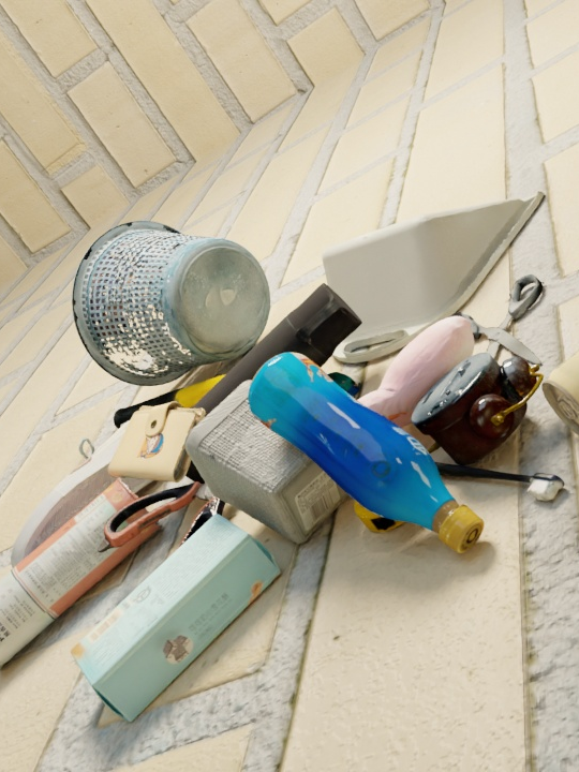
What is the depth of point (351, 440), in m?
0.715
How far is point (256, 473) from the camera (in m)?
0.810
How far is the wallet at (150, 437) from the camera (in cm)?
101.7
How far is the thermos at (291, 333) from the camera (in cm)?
102.3
